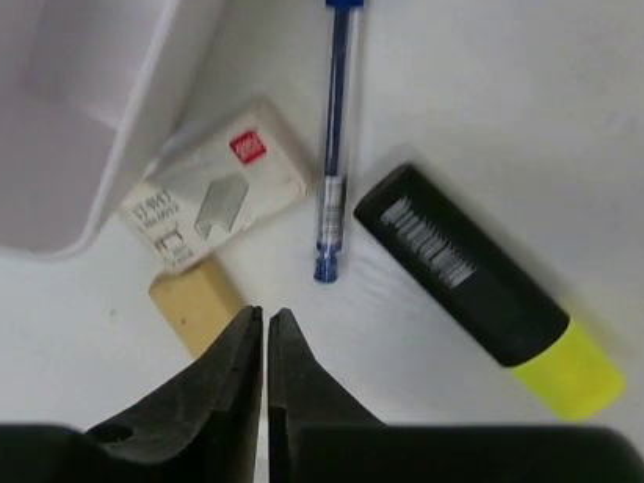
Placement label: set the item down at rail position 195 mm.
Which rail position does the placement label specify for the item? The label specifies a rail position of 195 mm.
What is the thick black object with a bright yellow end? It is a highlighter.
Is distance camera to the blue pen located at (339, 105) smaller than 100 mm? no
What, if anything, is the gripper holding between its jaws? The gripper does not appear to be holding anything.
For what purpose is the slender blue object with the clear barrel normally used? Writing in ink
